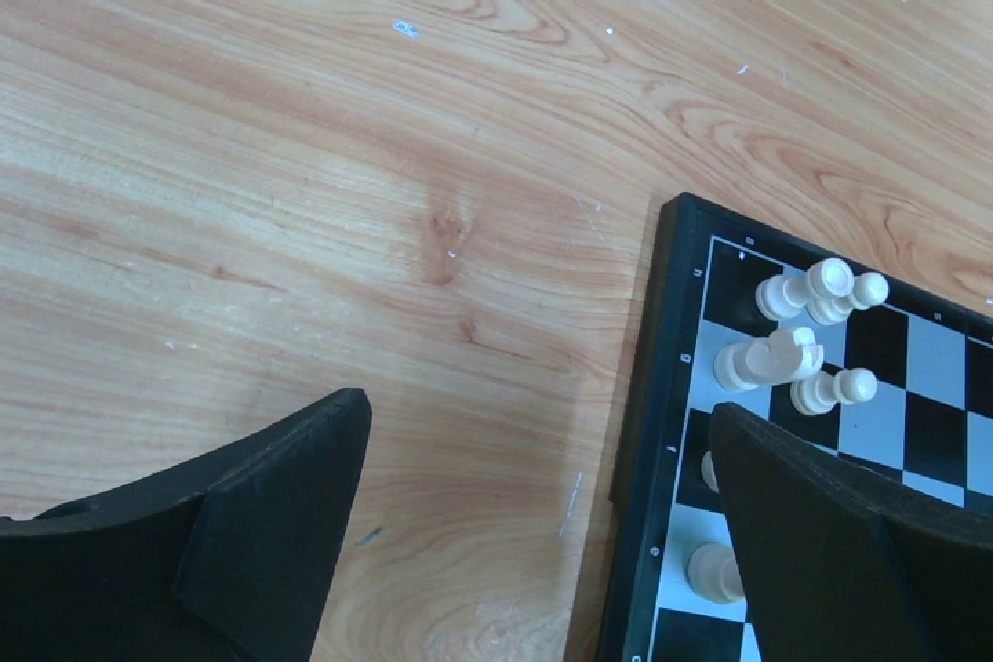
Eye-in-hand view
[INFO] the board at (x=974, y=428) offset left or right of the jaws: 17.6 cm to the right
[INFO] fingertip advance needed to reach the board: 4.7 cm
